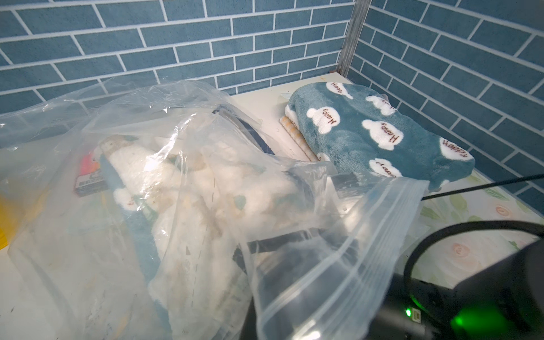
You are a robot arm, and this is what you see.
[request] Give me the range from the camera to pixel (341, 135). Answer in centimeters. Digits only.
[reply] 35.9
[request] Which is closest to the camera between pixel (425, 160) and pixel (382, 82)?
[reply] pixel (425, 160)
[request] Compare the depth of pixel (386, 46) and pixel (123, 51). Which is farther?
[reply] pixel (386, 46)
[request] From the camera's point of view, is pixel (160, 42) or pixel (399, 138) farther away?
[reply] pixel (160, 42)
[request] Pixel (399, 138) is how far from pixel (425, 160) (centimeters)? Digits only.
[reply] 5.4
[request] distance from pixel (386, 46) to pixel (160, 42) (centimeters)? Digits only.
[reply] 62.1
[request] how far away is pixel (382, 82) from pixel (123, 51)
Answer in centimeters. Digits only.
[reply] 71.6
